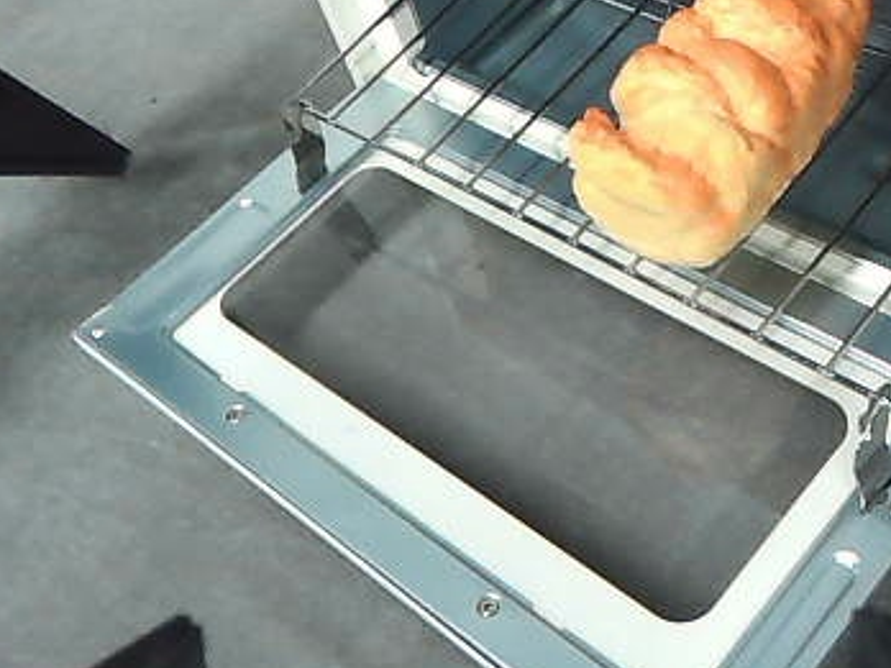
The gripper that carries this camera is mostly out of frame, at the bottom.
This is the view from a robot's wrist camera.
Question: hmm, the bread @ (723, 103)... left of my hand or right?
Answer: The bread @ (723, 103) lies to the gripper's right.

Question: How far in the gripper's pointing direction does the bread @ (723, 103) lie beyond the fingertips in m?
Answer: Depth-wise, along the approach, the bread @ (723, 103) lies in front of the fingers by 0.23 metres.

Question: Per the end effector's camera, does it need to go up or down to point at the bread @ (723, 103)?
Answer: In the camera picture, the vertical way to aim at the bread @ (723, 103) is up.

